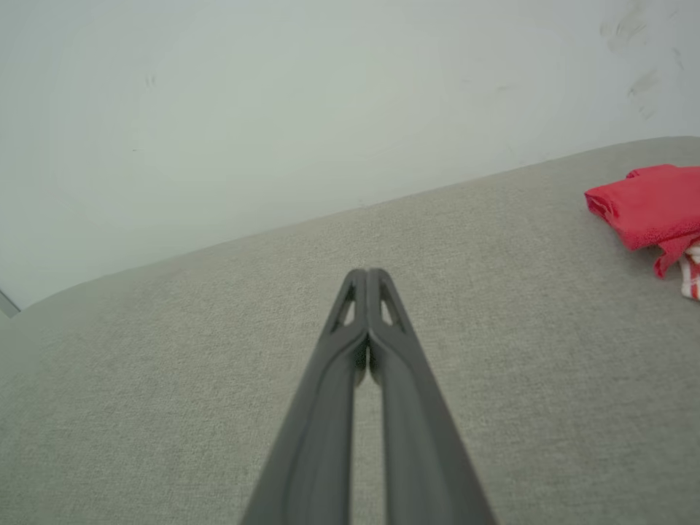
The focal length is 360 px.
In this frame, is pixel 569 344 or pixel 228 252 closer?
pixel 569 344

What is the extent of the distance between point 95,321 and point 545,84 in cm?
71.1

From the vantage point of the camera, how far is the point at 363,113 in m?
0.589

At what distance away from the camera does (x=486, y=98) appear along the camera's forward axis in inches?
21.72

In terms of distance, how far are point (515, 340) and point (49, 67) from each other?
0.843m

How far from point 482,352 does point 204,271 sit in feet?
1.194

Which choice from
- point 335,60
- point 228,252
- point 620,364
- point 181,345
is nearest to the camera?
point 620,364

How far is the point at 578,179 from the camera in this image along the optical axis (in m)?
0.365

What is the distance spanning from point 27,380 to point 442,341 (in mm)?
436

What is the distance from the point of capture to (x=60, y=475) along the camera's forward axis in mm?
259

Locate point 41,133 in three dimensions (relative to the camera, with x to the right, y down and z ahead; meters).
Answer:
(-0.596, -0.249, 0.688)

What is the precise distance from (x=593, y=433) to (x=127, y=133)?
794 millimetres

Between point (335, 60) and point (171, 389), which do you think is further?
point (335, 60)

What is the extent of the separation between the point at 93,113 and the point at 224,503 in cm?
72.5

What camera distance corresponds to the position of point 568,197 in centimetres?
33.8

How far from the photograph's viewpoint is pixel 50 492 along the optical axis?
25.0 centimetres

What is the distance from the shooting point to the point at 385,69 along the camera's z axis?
1.807 ft

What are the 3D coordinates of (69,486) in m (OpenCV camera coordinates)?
(-0.196, 0.157, 0.247)

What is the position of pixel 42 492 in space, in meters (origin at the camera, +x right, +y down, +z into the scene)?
(-0.219, 0.164, 0.251)

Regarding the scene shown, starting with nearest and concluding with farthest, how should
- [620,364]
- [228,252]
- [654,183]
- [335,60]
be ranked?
[620,364]
[654,183]
[228,252]
[335,60]

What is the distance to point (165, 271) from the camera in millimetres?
520

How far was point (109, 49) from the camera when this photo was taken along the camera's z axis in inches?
23.23

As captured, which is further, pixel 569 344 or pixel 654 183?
pixel 654 183
